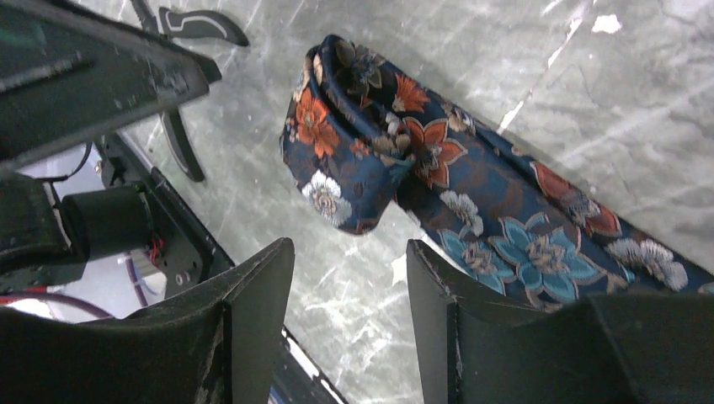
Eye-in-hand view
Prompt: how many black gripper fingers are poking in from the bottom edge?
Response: two

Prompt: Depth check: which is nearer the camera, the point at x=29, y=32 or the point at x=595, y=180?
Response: the point at x=29, y=32

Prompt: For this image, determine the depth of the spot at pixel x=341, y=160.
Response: approx. 15.1 centimetres

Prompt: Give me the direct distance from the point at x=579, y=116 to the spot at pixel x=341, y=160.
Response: approx. 9.5 centimetres

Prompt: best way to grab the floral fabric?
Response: pinch the raised folded end gently

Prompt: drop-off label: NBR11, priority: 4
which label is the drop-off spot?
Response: NBR11

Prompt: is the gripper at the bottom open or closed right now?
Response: open

